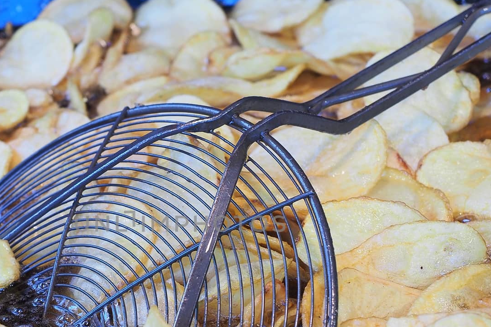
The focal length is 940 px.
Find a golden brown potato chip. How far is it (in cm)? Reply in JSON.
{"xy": [416, 252], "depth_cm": 37.4}
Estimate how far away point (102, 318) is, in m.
0.389
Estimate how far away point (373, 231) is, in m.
0.387
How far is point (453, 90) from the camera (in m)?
0.471
